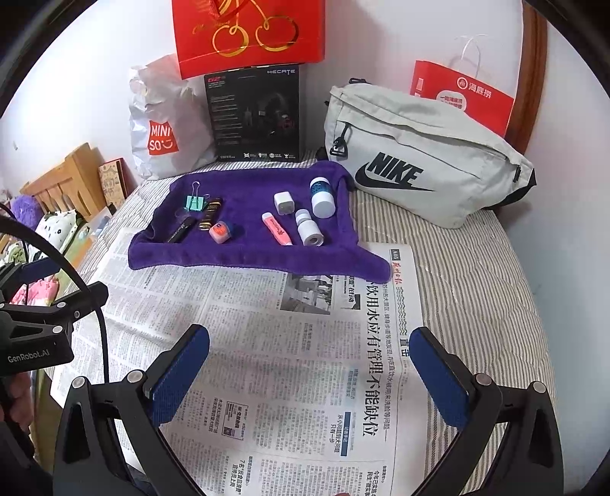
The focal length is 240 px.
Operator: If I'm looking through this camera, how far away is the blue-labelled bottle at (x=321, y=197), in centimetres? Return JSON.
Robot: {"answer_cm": 36}
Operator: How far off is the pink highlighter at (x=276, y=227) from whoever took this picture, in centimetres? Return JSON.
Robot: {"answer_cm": 34}
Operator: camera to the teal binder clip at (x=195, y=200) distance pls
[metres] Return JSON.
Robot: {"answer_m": 0.39}
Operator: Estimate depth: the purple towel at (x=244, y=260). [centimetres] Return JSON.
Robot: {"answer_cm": 30}
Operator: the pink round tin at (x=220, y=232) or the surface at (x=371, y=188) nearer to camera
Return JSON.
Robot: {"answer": "pink round tin at (x=220, y=232)"}
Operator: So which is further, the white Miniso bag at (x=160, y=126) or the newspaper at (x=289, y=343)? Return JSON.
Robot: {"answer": "white Miniso bag"}
